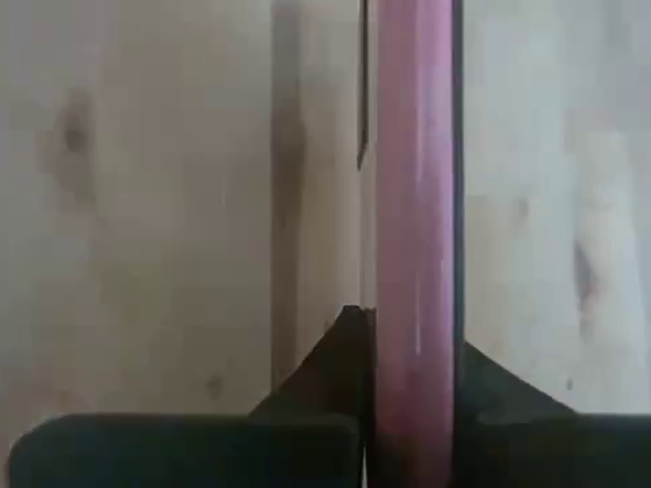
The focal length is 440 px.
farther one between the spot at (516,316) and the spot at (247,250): The spot at (516,316).
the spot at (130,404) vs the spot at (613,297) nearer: The spot at (130,404).
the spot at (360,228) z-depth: 139 mm.
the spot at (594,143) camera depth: 195 mm.
